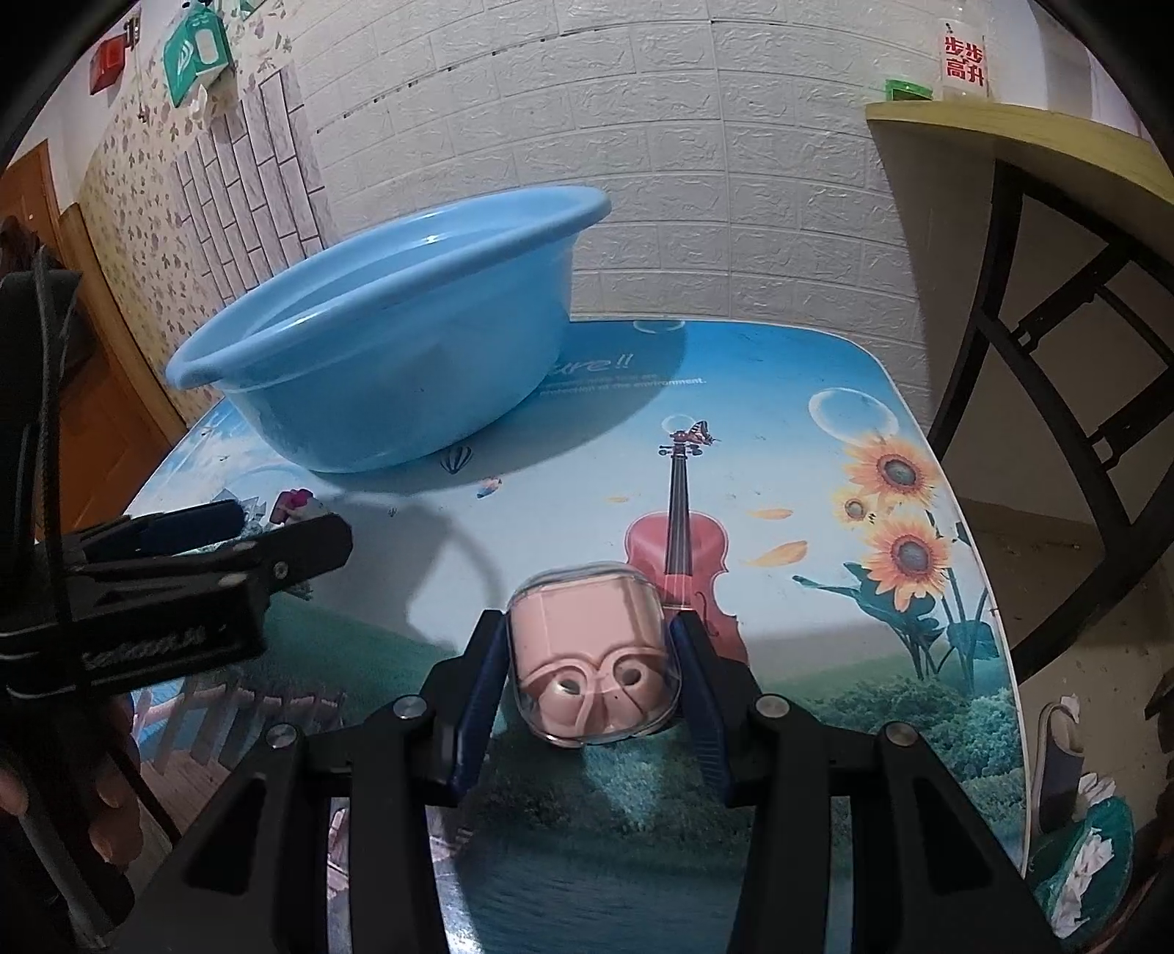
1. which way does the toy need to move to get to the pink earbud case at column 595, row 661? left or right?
Right.
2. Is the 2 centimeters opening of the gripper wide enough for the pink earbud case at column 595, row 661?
No.
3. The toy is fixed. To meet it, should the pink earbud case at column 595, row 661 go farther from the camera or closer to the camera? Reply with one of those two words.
Farther.
